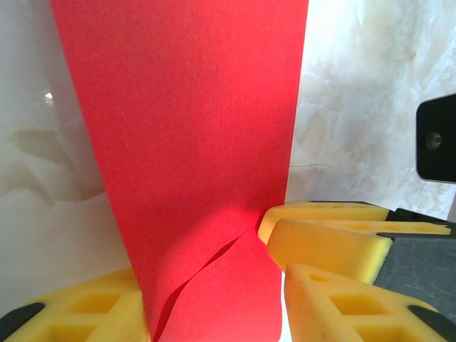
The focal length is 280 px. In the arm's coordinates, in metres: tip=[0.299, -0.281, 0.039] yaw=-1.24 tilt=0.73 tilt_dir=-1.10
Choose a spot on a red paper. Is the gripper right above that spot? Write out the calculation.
Red paper: at (186, 85)
Going straight down, the gripper lands at: (194, 251)
Offset right in the image ≈ 0.003 m
Offset up in the image ≈ 0.060 m
Image right, in the arm's axes = (cos(yaw), sin(yaw)) = (cos(-1.24), sin(-1.24)) = (0.325, -0.946)
Image up, in the arm's axes = (-sin(yaw), cos(yaw)) = (0.946, 0.325)
Move = offset right × image right + offset up × image up = 0.003 × (0.325, -0.946) + 0.060 × (0.946, 0.325) = (0.058, 0.017) m
New position = tip + move = (0.299, -0.281) + (0.058, 0.017) = (0.357, -0.264) m
Distance to move = √(0.058² + 0.017²) = 0.060 m
Lined up (within 0.02 m)? 0.060 ≥ 0.02, so no
